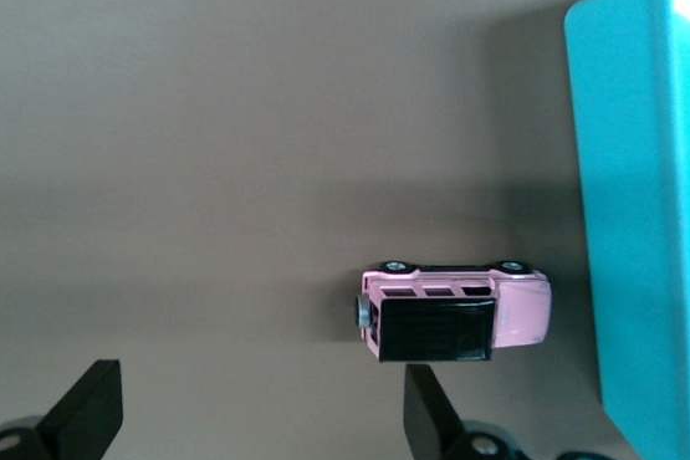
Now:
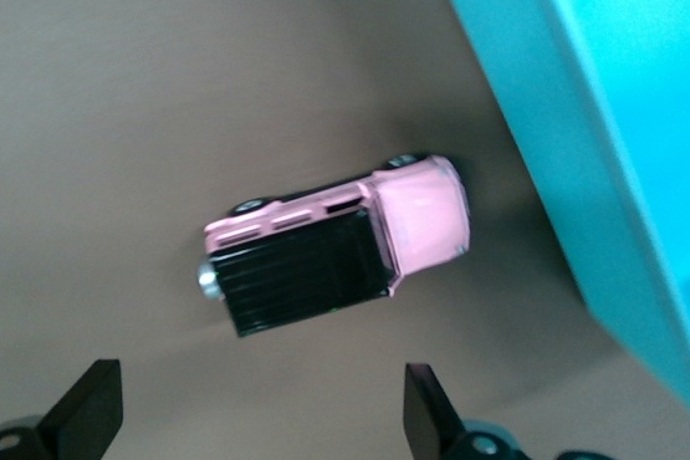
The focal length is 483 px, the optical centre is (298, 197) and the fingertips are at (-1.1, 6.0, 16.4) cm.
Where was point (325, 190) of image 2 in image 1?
[454, 271]
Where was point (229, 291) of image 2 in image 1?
[385, 329]
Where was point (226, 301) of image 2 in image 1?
[379, 335]
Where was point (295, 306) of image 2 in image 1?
[426, 351]
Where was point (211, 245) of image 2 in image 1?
[373, 291]
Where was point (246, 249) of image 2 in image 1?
[405, 303]
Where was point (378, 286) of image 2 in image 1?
[484, 353]
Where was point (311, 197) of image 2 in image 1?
[446, 274]
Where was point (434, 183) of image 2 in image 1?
[535, 290]
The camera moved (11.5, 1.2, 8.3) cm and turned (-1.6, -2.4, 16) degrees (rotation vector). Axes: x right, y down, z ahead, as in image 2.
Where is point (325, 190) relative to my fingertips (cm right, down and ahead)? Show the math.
Same point in image 1: (454, 271)
Lens distortion: small
Without the rotation = (454, 271) rotated by (1.6, 2.4, -16) degrees = (489, 209)
Disparity in x = 489 - 325 = 164 px
Pixels from centre = 489 - 298 = 191 px
Depth = (focal length × move right - pixels from centre × move ahead) / disparity = (483 × 11.5 - 191 × 8.3) / 164 = (5554.5 - 1585.3) / 164 = 3969.2 / 164 = 24.2 cm
Right of the camera = (x - centre x) × depth / focal length = (325 - 298) × 24.2 / 483 = 1.4 cm
Down from the camera = (y - centre y) × depth / focal length = (190 - 197) × 24.2 / 483 = -0.4 cm
From the fingertips = (right, down, depth) - fingertips = (1.4, -0.4, 24.2) - (-1.1, 6.0, 16.4) = (2.5, -6.4, 7.8) cm
Would the fingertips close on that exact spot? no
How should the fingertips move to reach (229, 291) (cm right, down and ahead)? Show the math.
Same point in image 1: (385, 329)
Lens distortion: small
Without the rotation = (385, 329) rotated by (1.6, 2.4, -16) degrees = (437, 284)
Disparity in x = 437 - 229 = 208 px
Pixels from centre = 437 - 298 = 139 px
Depth = (focal length × move right - pixels from centre × move ahead) / disparity = (483 × 11.5 - 139 × 8.3) / 208 = (5554.5 - 1153.7) / 208 = 4400.8 / 208 = 21.2 cm
Right of the camera = (x - centre x) × depth / focal length = (229 - 298) × 21.2 / 483 = -3.0 cm
Down from the camera = (y - centre y) × depth / focal length = (291 - 197) × 21.2 / 483 = 4.1 cm
From the fingertips = (right, down, depth) - fingertips = (-3.0, 4.1, 21.2) - (-1.1, 6.0, 16.4) = (-1.9, -1.9, 4.8) cm
Would the fingertips close on that exact spot? no
